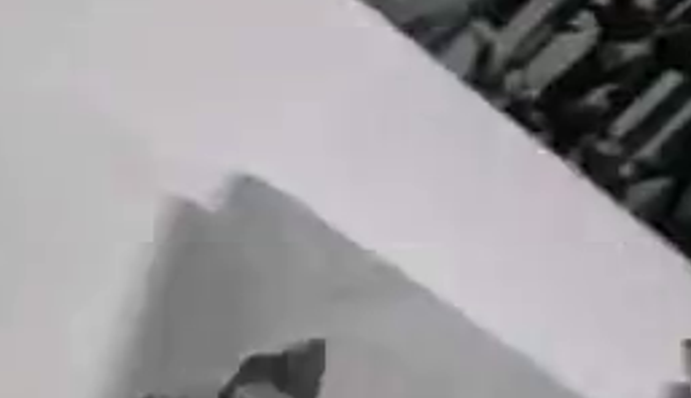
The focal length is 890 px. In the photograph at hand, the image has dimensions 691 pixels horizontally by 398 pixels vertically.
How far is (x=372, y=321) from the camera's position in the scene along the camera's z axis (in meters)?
0.365

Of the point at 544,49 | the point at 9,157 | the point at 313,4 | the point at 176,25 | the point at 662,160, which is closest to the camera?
the point at 9,157

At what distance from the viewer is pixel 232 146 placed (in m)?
0.383

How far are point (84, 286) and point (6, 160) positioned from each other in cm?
4.9

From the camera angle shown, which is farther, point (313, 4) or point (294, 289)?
point (313, 4)

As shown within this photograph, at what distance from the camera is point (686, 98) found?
4.185ft

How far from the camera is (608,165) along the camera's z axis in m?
1.307

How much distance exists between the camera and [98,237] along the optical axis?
0.296 m

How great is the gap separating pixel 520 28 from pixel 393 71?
2.224ft

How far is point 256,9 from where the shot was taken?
19.31 inches

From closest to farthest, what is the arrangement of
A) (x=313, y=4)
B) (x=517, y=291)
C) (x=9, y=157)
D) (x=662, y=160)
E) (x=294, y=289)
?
(x=9, y=157)
(x=294, y=289)
(x=517, y=291)
(x=313, y=4)
(x=662, y=160)

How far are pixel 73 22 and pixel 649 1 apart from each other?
34.77 inches

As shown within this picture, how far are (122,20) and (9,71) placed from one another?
0.261ft

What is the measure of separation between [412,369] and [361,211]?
0.090 metres

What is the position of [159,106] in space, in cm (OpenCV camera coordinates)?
(-7.3, -3.8, 36.7)

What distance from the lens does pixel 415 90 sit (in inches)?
22.47

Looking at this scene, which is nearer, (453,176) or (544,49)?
(453,176)

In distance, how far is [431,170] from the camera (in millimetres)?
505

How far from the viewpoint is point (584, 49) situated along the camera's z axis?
44.03 inches

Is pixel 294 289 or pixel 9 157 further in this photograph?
pixel 294 289

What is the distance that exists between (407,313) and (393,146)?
13.0 centimetres

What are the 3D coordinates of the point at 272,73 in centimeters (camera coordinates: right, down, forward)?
(-3.5, -6.4, 45.2)

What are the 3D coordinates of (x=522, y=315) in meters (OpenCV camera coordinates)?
(0.094, 0.061, 0.461)
